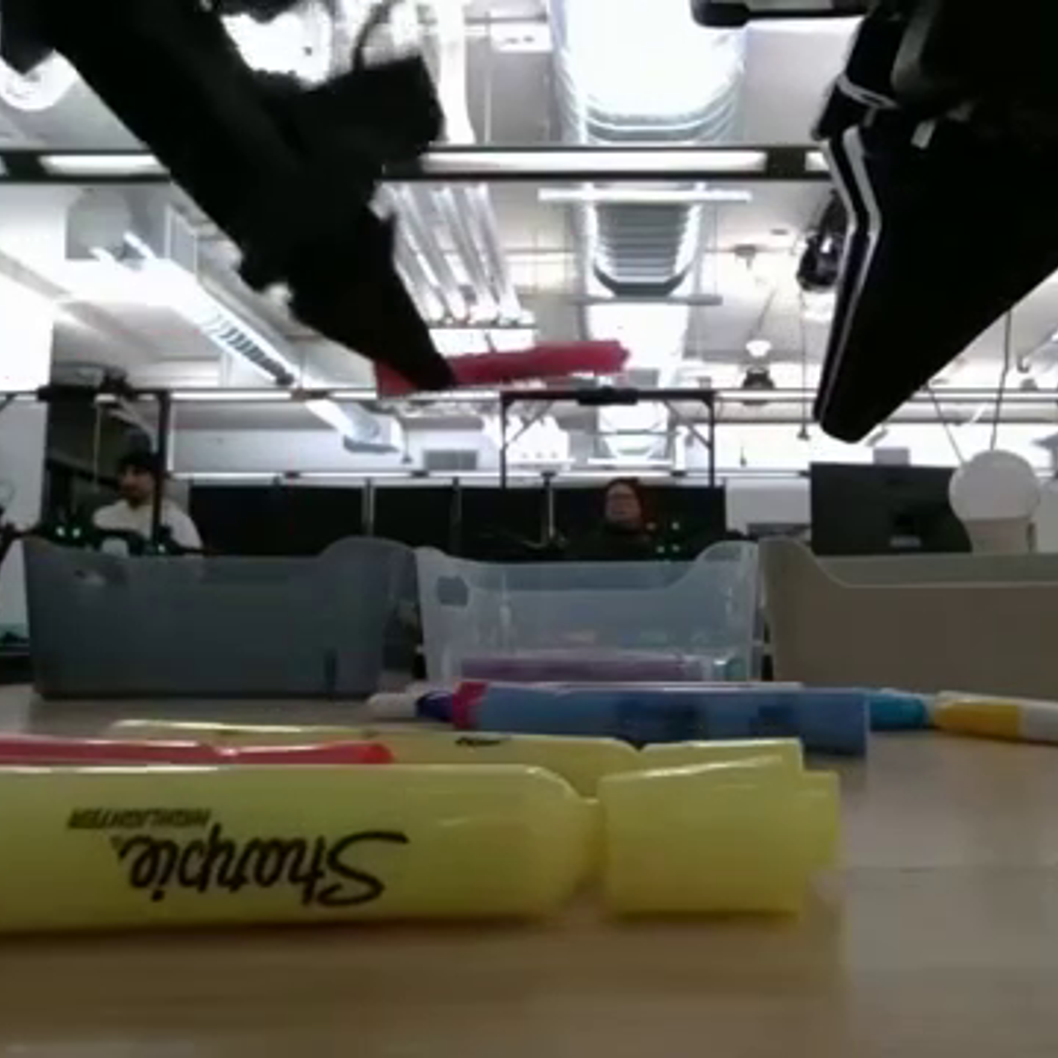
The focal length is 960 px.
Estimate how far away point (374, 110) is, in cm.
40.4
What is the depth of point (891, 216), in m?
0.22
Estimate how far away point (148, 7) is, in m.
0.37
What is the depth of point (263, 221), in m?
0.33
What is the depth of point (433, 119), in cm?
41.3
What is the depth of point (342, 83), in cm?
39.9
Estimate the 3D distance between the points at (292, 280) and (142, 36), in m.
0.11
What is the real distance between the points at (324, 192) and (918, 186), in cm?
21.5
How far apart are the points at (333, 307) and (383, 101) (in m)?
0.09
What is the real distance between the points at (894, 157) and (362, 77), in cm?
27.6
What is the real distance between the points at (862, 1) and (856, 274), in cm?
6.7
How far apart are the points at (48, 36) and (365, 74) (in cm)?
12.3
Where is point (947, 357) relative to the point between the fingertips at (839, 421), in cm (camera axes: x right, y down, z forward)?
2.1, -1.3, -2.5
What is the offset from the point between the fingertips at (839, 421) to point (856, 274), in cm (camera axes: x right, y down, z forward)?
0.4, -3.9, -0.2
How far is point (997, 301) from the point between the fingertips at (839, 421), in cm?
5.2
